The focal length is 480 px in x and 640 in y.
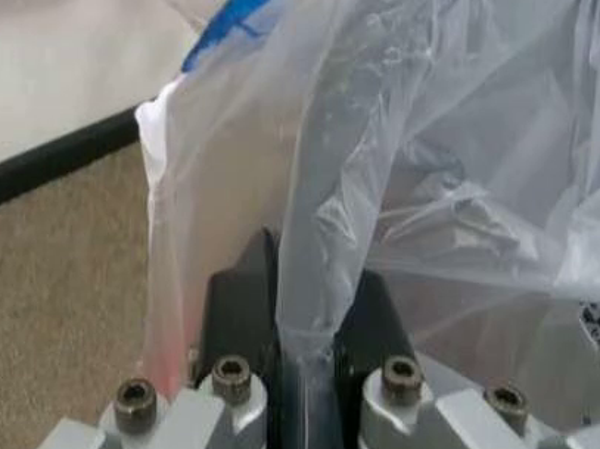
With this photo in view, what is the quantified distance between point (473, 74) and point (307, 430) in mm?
93

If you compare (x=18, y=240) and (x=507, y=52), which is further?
(x=18, y=240)

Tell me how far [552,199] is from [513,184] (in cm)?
1.4

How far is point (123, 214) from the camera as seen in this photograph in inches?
22.72

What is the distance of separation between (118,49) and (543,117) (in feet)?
1.463

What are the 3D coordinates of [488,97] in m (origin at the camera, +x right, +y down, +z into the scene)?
(0.057, -0.029, 0.155)

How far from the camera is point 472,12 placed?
141 mm

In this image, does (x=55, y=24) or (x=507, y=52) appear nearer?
(x=507, y=52)

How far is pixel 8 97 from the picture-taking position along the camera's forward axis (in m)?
0.441

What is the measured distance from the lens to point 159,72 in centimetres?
56.6

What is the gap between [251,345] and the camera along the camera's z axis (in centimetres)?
9.9

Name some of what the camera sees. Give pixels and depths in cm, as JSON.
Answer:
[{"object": "bag", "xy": [469, 171], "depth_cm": 15.8}]

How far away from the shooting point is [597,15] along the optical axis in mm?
155

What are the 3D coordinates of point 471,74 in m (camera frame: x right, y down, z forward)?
(0.048, -0.032, 0.145)

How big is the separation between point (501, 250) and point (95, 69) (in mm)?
455

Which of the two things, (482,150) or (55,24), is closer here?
(482,150)

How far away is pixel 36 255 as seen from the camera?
1.696 feet

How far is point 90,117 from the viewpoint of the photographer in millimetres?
537
